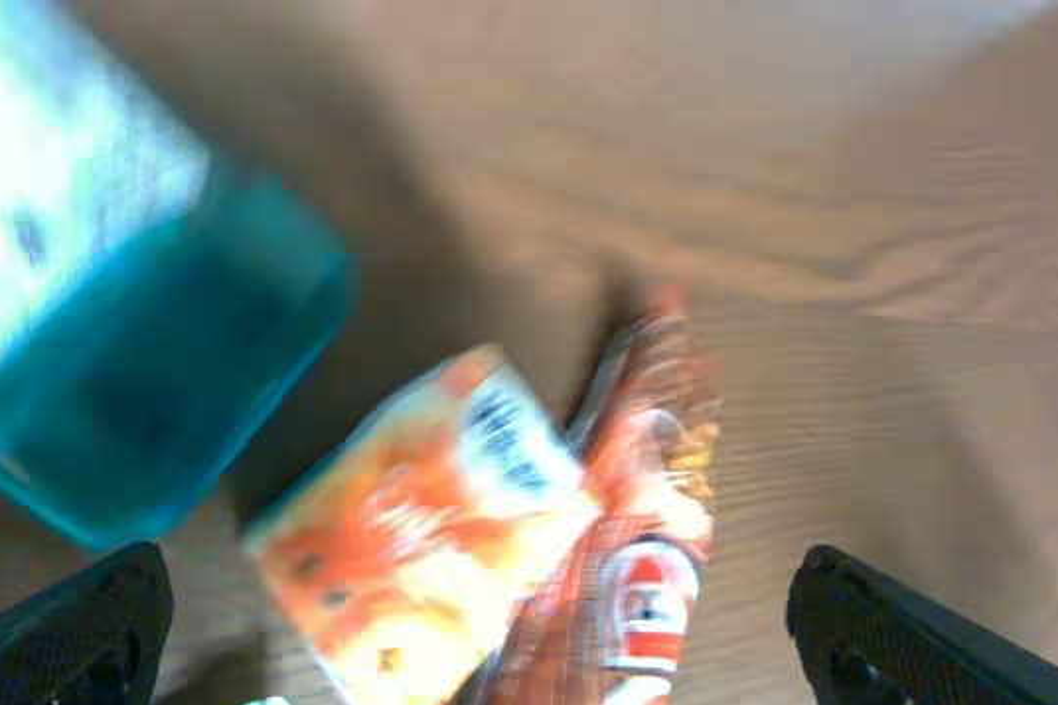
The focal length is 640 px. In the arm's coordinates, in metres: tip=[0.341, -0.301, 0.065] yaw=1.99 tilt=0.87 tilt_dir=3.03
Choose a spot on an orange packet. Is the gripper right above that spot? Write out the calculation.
Orange packet: at (435, 522)
Where the gripper would land: (368, 568)
Gap right in the picture ≈ 0.014 m
Gap up in the picture ≈ 0.008 m
Picture right, in the arm's axes = (cos(yaw), sin(yaw)) = (cos(1.99), sin(1.99)) = (-0.407, 0.913)
Picture up, in the arm's axes = (-sin(yaw), cos(yaw)) = (-0.913, -0.407)
Move = gap right × picture right + gap up × picture up = 0.014 × (-0.407, 0.913) + 0.008 × (-0.913, -0.407) = (-0.013, 0.010) m
Goal = tip + move = (0.341, -0.301) + (-0.013, 0.010) = (0.328, -0.291) m
Length of the move = √((-0.013)² + 0.010²) = 0.016 m
Lined up (within 0.02 m)? 0.016 < 0.02, so yes
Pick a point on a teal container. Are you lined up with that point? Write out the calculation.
Teal container: at (139, 376)
Where the gripper would land: (368, 568)
Gap right in the picture ≈ -0.046 m
Gap up in the picture ≈ 0.032 m
Picture right, in the arm's axes = (cos(yaw), sin(yaw)) = (cos(1.99), sin(1.99)) = (-0.407, 0.913)
Picture up, in the arm's axes = (-sin(yaw), cos(yaw)) = (-0.913, -0.407)
Move = gap right × picture right + gap up × picture up = -0.046 × (-0.407, 0.913) + 0.032 × (-0.913, -0.407) = (-0.010, -0.055) m
Goal = tip + move = (0.341, -0.301) + (-0.010, -0.055) = (0.331, -0.356) m
Length of the move = √((-0.010)² + (-0.055)²) = 0.056 m
Lined up (within 0.02 m)? 0.056 ≥ 0.02, so no
